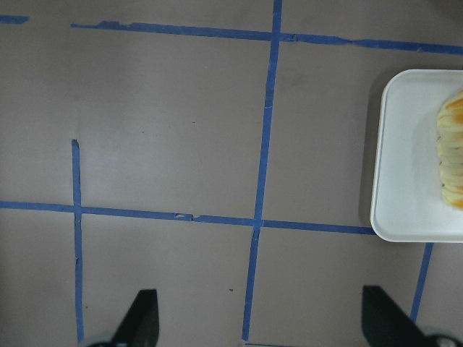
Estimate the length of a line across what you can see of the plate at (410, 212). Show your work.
Real size ≈ 22.3 cm
Edges: (416, 69), (416, 241)
Apparent size = 241 - 69 = 172 px
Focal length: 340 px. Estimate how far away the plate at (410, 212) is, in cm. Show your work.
Distance = focal length × real size / apparent size = 340 × 22.3 / 172 = 44.1 cm
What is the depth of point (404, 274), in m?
0.467
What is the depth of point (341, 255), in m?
0.462
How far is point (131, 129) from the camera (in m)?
0.432
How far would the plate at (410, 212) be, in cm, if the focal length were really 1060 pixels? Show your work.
Distance = focal length × real size / apparent size = 1060 × 22.3 / 172 = 137.4 cm
